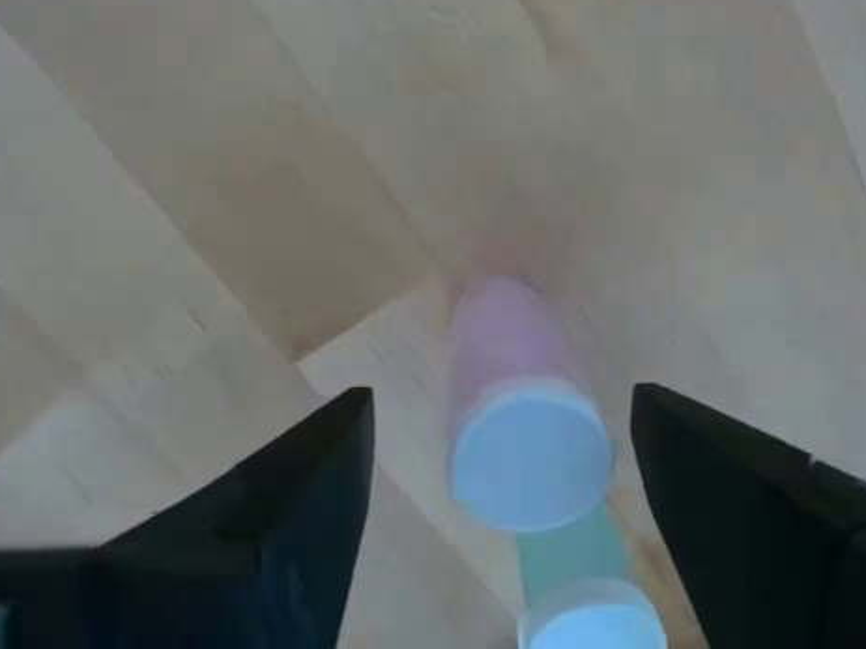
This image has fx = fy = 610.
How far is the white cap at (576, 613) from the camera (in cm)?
11.2
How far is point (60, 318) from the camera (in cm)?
15.2
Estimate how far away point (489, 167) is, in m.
0.138
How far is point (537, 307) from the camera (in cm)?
14.2
